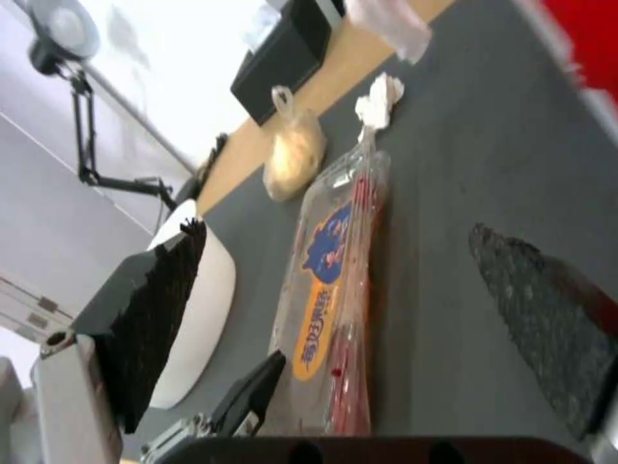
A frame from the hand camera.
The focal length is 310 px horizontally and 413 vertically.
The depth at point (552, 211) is 18.9 cm.
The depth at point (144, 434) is 41.6 cm.
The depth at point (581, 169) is 18.8 cm.
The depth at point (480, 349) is 18.3 cm.
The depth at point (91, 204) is 121.0 cm.
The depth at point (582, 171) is 18.7 cm.
